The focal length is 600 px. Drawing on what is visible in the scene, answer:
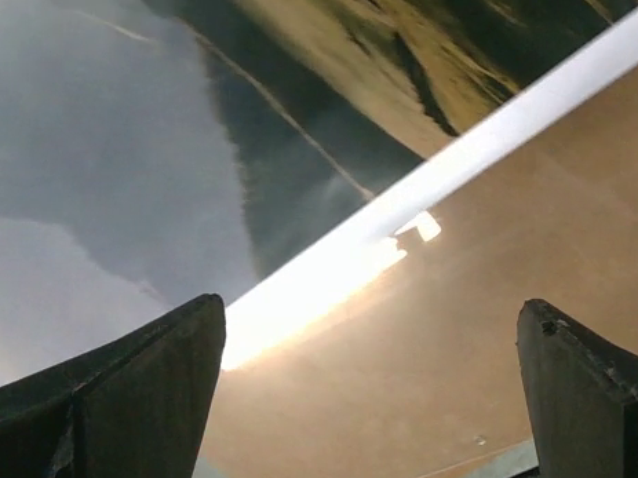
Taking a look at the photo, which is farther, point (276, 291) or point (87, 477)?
point (276, 291)

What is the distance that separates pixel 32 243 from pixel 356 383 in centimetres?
12.8

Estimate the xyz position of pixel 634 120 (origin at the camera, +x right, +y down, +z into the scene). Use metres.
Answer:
(0.096, -0.036, 0.170)

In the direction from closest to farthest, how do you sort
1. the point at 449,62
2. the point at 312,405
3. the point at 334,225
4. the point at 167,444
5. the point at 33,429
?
the point at 33,429, the point at 167,444, the point at 449,62, the point at 334,225, the point at 312,405

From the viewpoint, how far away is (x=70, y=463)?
0.084m

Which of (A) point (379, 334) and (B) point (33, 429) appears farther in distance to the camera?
(A) point (379, 334)

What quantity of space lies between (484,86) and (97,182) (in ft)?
0.428

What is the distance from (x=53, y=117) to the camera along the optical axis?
0.202 m

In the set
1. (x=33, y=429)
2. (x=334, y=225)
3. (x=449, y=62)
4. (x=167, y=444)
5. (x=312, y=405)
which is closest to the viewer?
(x=33, y=429)

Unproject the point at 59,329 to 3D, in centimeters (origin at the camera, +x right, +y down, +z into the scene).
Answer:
(-9.8, 3.5, 24.1)

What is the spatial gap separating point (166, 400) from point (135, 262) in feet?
0.373

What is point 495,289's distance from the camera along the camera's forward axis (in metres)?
0.204

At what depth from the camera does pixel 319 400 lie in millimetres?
237

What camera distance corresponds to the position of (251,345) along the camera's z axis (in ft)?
0.753

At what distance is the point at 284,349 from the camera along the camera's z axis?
0.228 m

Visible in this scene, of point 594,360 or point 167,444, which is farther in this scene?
point 167,444

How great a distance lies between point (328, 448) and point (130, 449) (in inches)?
6.29

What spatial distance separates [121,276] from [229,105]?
3.06 inches

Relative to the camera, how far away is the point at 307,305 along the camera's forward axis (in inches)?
8.58

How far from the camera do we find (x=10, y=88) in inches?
7.88

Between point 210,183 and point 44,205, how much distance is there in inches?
2.36

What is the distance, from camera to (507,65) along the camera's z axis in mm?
170

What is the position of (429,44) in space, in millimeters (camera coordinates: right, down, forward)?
(32, -57, 171)
